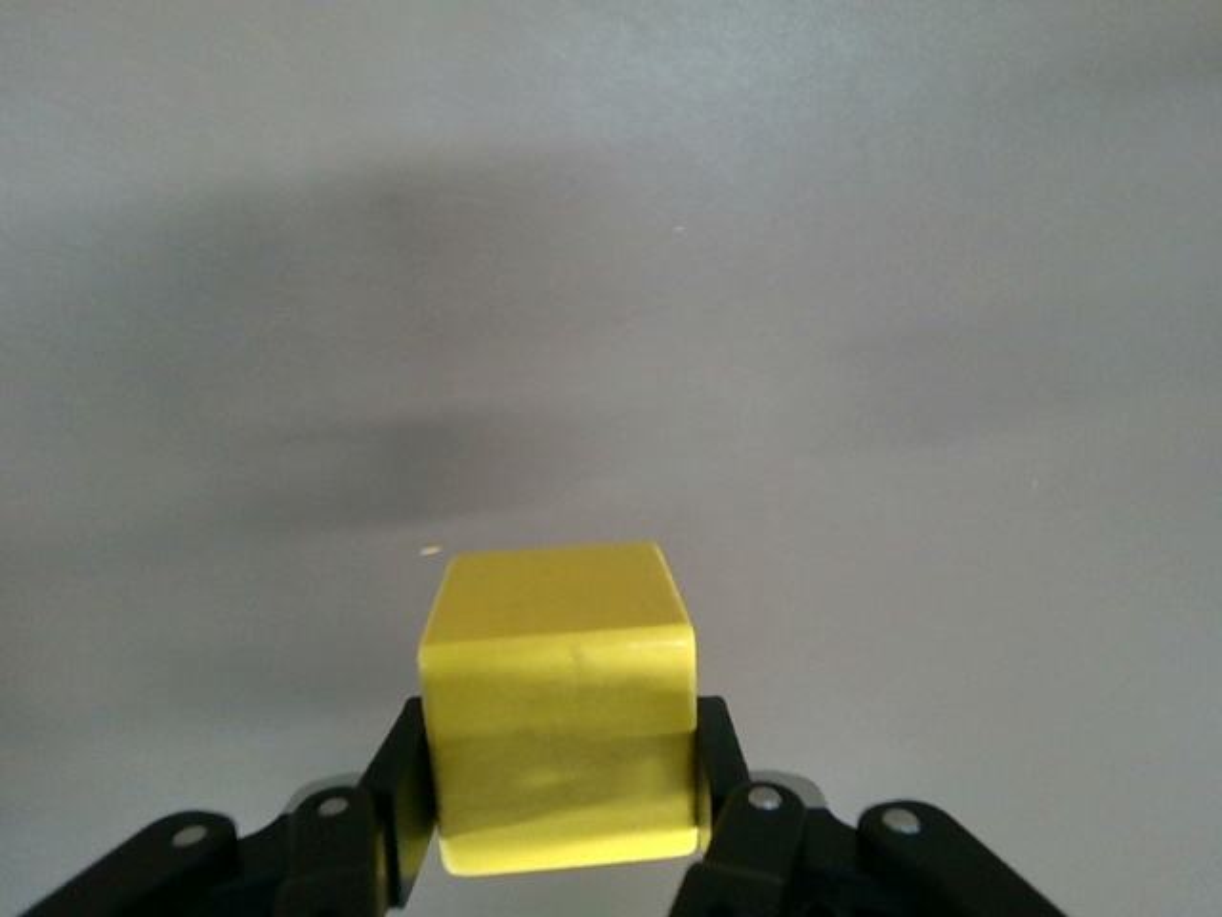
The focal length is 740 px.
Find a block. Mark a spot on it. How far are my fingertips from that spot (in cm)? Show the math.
Where the fingertips would meet: pixel (567, 730), depth ≈ 16.4 cm
Block: pixel (558, 650), depth ≈ 12.9 cm
Ahead = object depth - fingertip depth = 12.9 - 16.4 = -3.5 cm
Right of the fingertips ≈ 0.1 cm
Down from the fingertips ≈ -2.7 cm
Straight-line distance = √(ahead² + right² + down²) = √((-3.5)² + 0.1² + (-2.7)²) = 4.4 cm
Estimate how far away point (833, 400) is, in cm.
35.0
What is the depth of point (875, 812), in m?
0.11
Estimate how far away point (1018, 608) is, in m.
0.41
